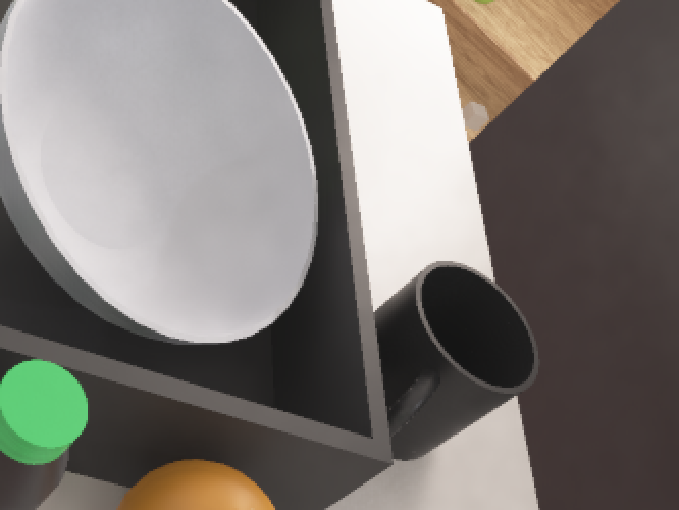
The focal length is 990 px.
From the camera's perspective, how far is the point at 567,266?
0.82 m

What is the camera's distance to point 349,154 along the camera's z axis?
52.8cm

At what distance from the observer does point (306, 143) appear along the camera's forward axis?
20.32 inches

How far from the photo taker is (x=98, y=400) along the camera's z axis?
1.207ft

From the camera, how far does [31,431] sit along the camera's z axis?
29.5cm

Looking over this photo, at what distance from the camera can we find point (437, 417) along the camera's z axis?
498 millimetres
